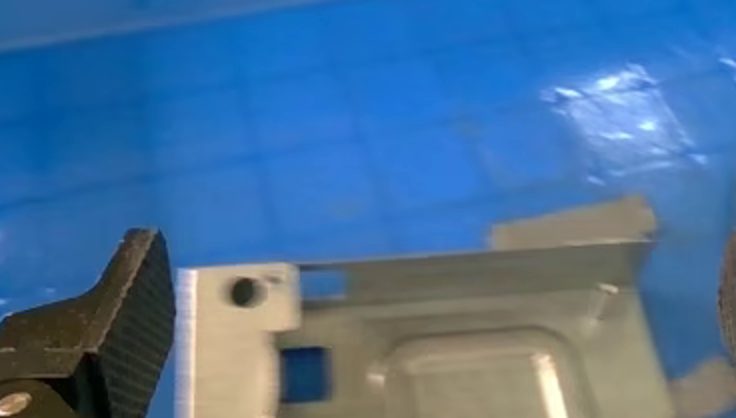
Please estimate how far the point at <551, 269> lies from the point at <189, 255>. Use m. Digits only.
0.095
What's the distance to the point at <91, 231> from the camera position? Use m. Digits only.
0.238
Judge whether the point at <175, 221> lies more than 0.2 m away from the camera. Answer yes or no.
Yes
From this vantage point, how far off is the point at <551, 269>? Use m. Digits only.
0.213
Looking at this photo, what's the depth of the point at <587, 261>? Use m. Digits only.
0.214
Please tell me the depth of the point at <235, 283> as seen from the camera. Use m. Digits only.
0.192
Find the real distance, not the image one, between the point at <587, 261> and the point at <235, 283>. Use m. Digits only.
0.086
